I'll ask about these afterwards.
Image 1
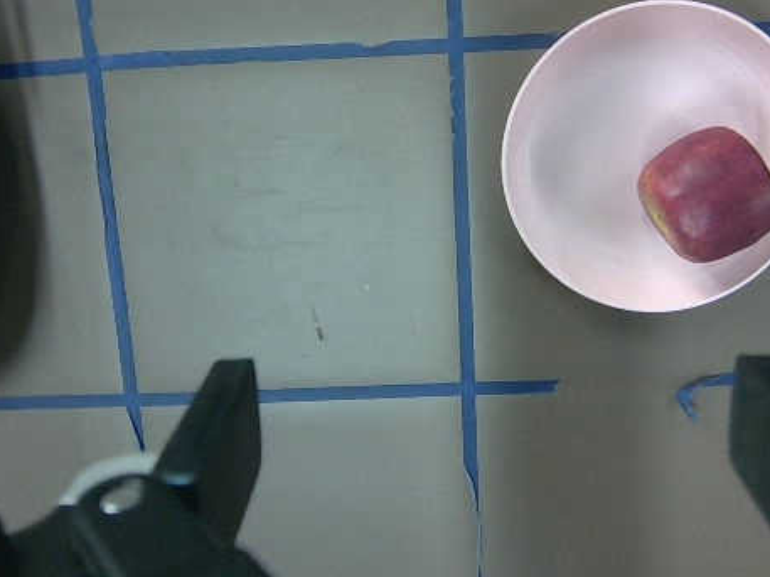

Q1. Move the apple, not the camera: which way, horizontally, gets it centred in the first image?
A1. left

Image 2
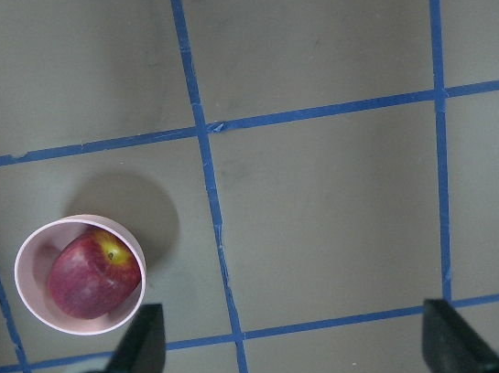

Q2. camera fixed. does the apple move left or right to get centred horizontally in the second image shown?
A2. right

